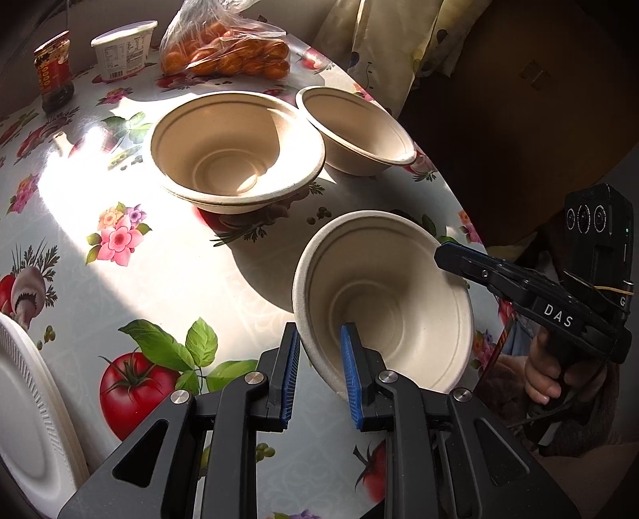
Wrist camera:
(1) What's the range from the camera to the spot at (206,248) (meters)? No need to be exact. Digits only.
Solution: 0.16
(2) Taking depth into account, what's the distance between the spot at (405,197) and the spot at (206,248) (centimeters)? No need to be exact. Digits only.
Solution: 21
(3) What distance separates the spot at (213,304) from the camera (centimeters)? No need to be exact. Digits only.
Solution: 15
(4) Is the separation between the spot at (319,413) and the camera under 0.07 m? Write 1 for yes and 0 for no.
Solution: 0
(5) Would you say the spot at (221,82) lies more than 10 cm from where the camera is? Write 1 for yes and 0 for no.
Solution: 1
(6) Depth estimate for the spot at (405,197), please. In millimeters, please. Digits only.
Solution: 258
